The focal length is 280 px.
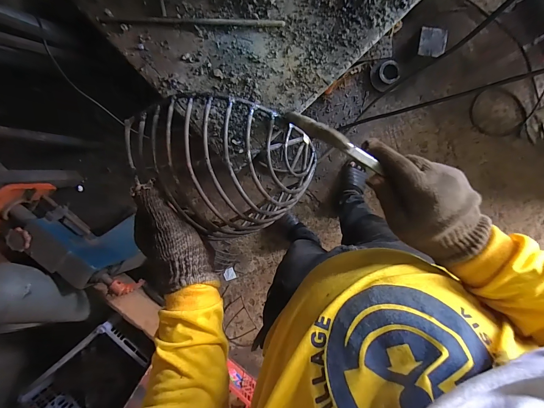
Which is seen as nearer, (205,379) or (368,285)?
(368,285)

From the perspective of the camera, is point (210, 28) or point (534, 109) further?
point (534, 109)

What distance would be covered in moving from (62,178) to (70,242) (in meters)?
0.41

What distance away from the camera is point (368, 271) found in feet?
0.97

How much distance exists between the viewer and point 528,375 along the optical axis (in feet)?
0.48

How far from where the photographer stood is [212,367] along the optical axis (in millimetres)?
321

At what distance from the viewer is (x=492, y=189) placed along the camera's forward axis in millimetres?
1227

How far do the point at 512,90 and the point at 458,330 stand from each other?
135.3cm

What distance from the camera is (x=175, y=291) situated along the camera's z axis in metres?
0.32

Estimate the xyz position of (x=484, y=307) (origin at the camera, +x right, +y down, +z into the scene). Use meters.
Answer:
(0.221, 0.107, 0.295)

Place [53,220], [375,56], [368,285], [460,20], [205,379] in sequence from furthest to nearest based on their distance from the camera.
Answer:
[460,20], [375,56], [53,220], [205,379], [368,285]

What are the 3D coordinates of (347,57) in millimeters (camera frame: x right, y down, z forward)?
(83, -161, 313)

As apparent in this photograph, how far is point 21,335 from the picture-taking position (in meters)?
1.19

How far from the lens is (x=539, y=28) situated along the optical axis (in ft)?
3.60

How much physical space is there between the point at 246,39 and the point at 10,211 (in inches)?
38.56

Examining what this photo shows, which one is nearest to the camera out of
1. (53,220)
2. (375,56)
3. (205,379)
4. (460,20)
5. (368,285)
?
(368,285)

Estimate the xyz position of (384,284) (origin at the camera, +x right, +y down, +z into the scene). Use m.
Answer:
(0.109, 0.077, 0.274)

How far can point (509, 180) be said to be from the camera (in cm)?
122.0

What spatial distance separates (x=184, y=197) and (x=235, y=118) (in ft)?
0.36

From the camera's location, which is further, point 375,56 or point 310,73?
point 375,56

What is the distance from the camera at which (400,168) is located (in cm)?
27.5

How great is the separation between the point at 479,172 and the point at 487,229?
1168mm

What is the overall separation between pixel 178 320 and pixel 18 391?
4.732 feet
